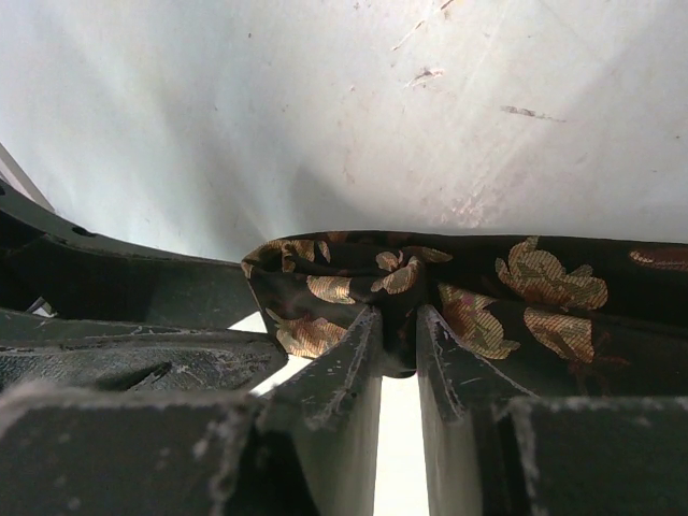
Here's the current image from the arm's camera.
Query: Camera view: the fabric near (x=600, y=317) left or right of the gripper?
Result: right
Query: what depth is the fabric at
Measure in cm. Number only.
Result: 12.0
